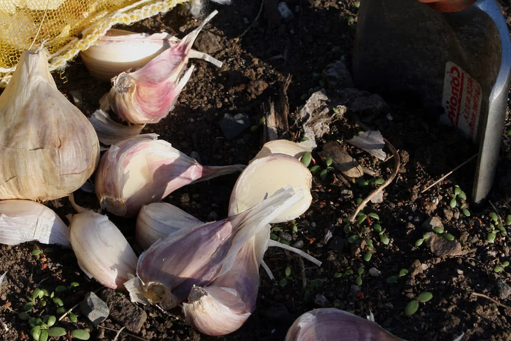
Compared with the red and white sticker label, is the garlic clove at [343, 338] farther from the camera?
no
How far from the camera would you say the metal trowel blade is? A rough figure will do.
41 centimetres
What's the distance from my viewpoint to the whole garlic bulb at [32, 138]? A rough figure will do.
37 centimetres
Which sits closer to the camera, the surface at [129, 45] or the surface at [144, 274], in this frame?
the surface at [144, 274]
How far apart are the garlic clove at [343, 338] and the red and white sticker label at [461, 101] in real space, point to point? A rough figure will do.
11 centimetres
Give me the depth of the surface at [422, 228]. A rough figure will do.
39 centimetres
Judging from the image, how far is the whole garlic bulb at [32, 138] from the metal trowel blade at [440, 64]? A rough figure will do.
16 centimetres
